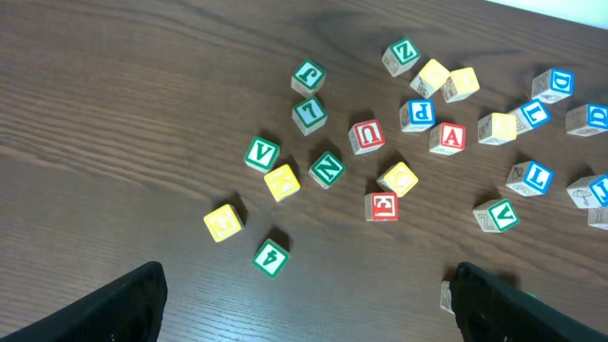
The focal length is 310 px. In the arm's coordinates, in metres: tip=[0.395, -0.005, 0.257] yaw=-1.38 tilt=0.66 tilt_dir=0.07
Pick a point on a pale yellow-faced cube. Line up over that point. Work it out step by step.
Pale yellow-faced cube: pixel (429, 80)
Going straight down, the gripper lands at: (284, 246)
Error right in the image ≈ 0.168 m
Error up in the image ≈ 0.195 m
Image right, in the arm's axes = (cos(yaw), sin(yaw)) = (cos(-1.38), sin(-1.38)) = (0.190, -0.982)
Image up, in the arm's axes = (-sin(yaw), cos(yaw)) = (0.982, 0.190)
Move = error right × image right + error up × image up = 0.168 × (0.190, -0.982) + 0.195 × (0.982, 0.190) = (0.223, -0.128) m
Goal = tip + move = (0.395, -0.005) + (0.223, -0.128) = (0.618, -0.133) m
Distance to move = √(0.223² + (-0.128)²) = 0.257 m
Already lined up (within 0.02 m)? 0.257 ≥ 0.02, so no
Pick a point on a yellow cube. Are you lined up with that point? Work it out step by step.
Yellow cube: pixel (281, 181)
Going straight down, the gripper lands at: (284, 246)
Error right in the image ≈ -0.005 m
Error up in the image ≈ 0.069 m
Image right, in the arm's axes = (cos(yaw), sin(yaw)) = (cos(-1.38), sin(-1.38)) = (0.190, -0.982)
Image up, in the arm's axes = (-sin(yaw), cos(yaw)) = (0.982, 0.190)
Move = error right × image right + error up × image up = -0.005 × (0.190, -0.982) + 0.069 × (0.982, 0.190) = (0.067, 0.018) m
Goal = tip + move = (0.395, -0.005) + (0.067, 0.018) = (0.462, 0.013) m
Distance to move = √(0.067² + 0.018²) = 0.069 m
Lined up (within 0.02 m)? 0.069 ≥ 0.02, so no
